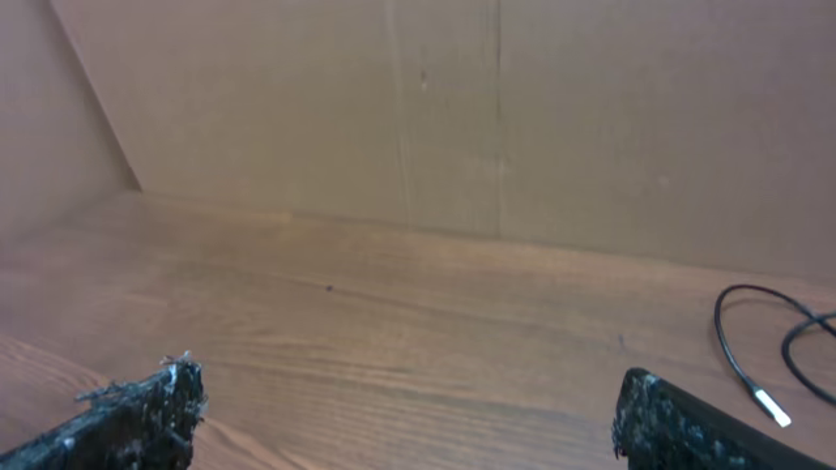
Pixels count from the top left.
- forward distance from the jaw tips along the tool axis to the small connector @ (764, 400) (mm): 198
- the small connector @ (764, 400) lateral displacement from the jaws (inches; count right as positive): +11.8
